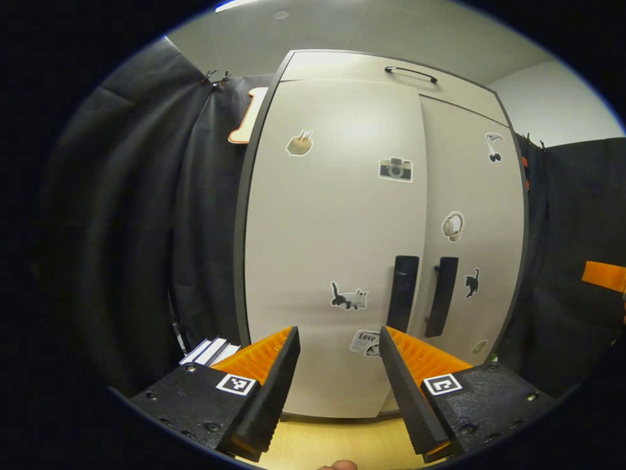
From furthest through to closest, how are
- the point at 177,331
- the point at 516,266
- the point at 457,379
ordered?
the point at 177,331 → the point at 516,266 → the point at 457,379

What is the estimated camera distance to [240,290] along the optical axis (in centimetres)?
28.0

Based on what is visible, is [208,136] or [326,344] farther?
[208,136]

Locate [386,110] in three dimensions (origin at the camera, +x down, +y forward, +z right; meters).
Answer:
(-0.223, 0.257, 0.107)

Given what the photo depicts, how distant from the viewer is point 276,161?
27.0 centimetres

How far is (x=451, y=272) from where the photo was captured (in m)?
0.241

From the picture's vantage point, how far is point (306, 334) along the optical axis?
272mm

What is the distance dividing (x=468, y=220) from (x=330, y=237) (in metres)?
0.223

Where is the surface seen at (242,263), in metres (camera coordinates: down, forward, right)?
(0.044, 0.280, -0.099)

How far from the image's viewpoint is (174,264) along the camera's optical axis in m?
0.613

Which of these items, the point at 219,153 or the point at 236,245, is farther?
the point at 219,153

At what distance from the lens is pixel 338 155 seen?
10.32 inches

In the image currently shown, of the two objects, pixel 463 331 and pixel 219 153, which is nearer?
pixel 463 331

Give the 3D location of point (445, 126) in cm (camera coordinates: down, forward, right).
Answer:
(-22.0, 26.2, 22.1)

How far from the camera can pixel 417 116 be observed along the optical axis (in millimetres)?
254

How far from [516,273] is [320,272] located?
376 millimetres

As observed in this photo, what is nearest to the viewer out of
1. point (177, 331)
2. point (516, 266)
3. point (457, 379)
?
point (457, 379)

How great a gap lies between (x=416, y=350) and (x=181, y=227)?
0.745 meters

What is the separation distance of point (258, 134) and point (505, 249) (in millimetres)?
473

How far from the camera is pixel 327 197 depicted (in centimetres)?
26.5

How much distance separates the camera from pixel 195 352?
40.4cm

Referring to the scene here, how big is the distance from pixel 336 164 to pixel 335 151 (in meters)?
0.022

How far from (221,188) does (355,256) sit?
1.915ft
